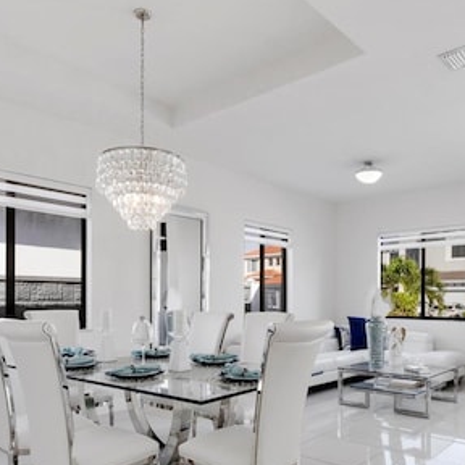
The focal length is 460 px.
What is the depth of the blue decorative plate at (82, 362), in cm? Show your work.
Opposite edges: (63, 363), (97, 361)
Actual size: about 21.0 cm
Apparent size = sqrt((97 - 63)^2 + (363 - 361)^2) = 34 px
Depth = focal length * actual size / apparent size = 460 * 21.0 / 34 = 284.1 cm
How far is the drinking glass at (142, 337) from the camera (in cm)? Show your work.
Opposite edges: (141, 315), (141, 360)
Actual size: about 29.1 cm
Apparent size = 360 - 315 = 45 px
Depth = focal length * actual size / apparent size = 460 * 29.1 / 45 = 297.5 cm
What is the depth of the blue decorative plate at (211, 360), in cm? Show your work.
Opposite edges: (191, 360), (238, 358)
Actual size: about 31.9 cm
Apparent size = sqrt((238 - 191)^2 + (360 - 358)^2) = 47 px
Depth = focal length * actual size / apparent size = 460 * 31.9 / 47 = 312.2 cm
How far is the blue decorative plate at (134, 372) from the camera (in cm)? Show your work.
Opposite edges: (106, 372), (163, 372)
Actual size: about 32.8 cm
Apparent size = 163 - 106 = 57 px
Depth = focal length * actual size / apparent size = 460 * 32.8 / 57 = 264.7 cm
